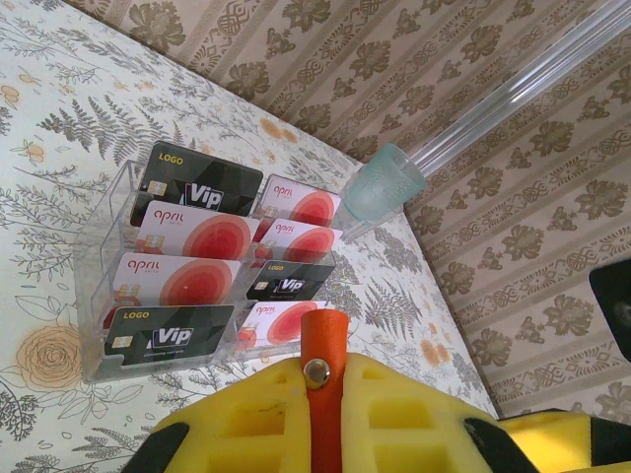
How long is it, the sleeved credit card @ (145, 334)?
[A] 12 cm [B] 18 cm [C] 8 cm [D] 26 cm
[C] 8 cm
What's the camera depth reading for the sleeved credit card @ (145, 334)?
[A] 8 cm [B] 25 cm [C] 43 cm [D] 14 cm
[B] 25 cm
